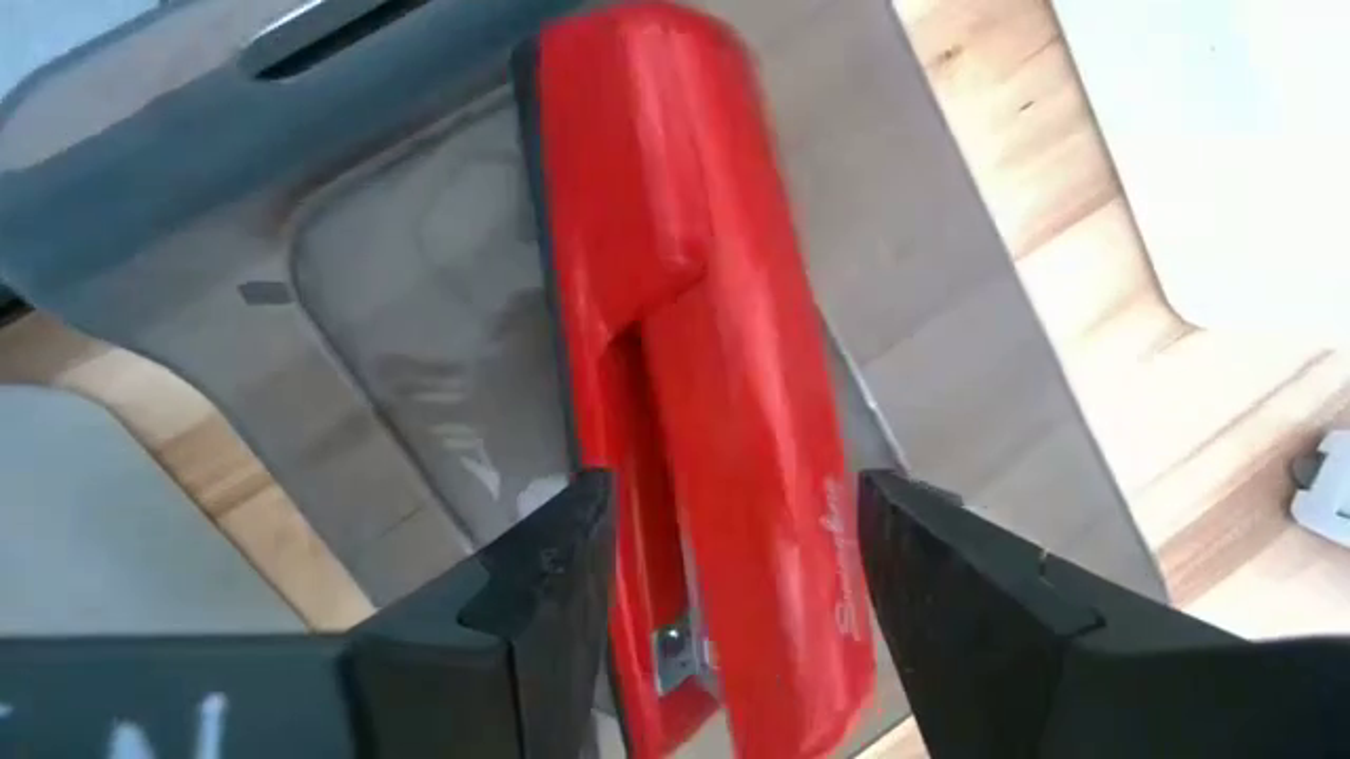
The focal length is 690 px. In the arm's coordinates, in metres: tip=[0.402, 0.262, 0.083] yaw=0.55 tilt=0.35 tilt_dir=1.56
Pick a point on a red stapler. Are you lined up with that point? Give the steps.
Red stapler: at (707, 380)
Spot straight below the gripper: (698, 469)
Gap right in the image ≈ 0.001 m
Gap up in the image ≈ 0.018 m
Image right, in the arm's axes = (cos(yaw), sin(yaw)) = (cos(0.55), sin(0.55)) = (0.853, 0.523)
Image up, in the arm's axes = (-sin(yaw), cos(yaw)) = (-0.523, 0.853)
Move = gap right * image right + gap up * image up = 0.001 * (0.853, 0.523) + 0.018 * (-0.523, 0.853) = (-0.009, 0.016) m
Goal = tip + move = (0.402, 0.262) + (-0.009, 0.016) = (0.393, 0.278) m
Distance to move = sqrt((-0.009)^2 + 0.016^2) = 0.018 m
Lined up (within 0.02 m)? 0.018 < 0.02, so yes
